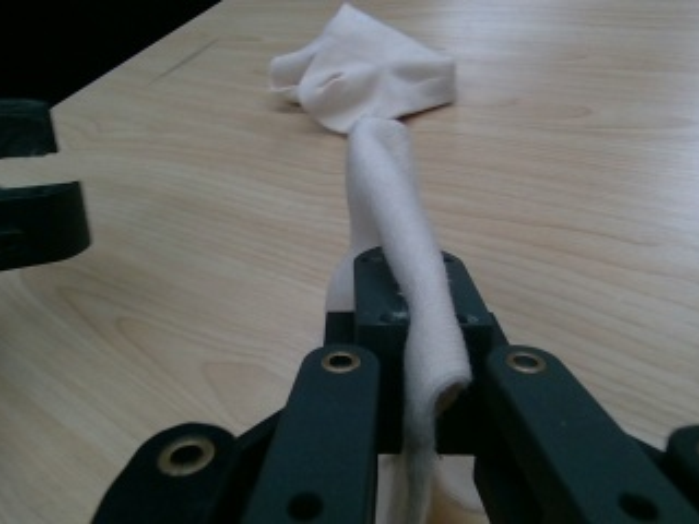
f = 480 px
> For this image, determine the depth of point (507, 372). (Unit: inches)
~2.8 in
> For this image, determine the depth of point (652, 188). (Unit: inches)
~8.4 in
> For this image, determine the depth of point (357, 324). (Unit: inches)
~3.2 in
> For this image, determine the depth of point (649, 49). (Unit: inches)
~11.5 in
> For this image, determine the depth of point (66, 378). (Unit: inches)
~8.2 in
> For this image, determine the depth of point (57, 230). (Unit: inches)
~5.7 in
